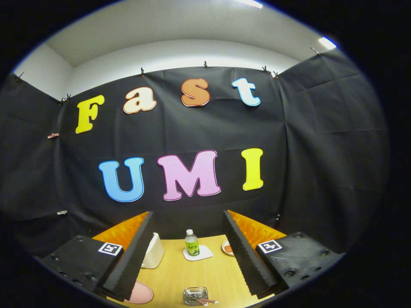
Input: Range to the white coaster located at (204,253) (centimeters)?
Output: About 55.9 cm from the camera.
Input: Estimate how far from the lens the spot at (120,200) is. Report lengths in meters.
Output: The spot at (120,200) sits about 0.752 m away.
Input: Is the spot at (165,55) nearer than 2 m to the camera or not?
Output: Yes
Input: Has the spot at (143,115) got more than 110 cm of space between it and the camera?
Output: No
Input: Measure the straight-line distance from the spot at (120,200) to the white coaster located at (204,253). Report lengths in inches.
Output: Somewhere around 25.5 in.
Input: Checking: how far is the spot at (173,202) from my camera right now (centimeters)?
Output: Looks like 79.7 cm.
